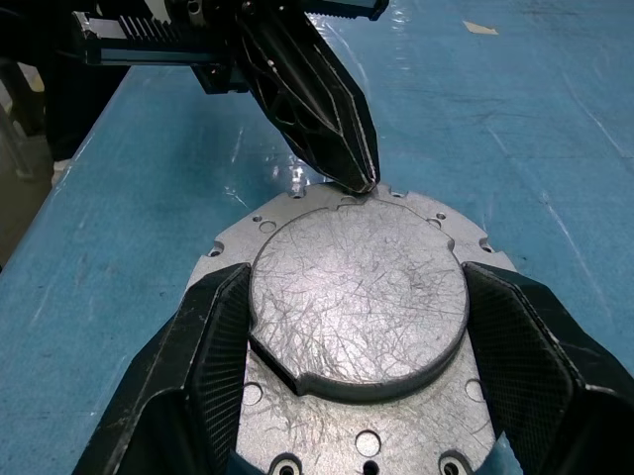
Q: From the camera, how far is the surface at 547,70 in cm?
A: 28.5
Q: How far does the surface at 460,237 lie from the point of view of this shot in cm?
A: 11.3
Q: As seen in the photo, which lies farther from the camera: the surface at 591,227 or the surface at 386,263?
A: surface at 591,227
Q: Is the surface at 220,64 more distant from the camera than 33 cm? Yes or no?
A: no
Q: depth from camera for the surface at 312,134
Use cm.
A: 12.0
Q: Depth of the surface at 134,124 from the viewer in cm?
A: 22.5
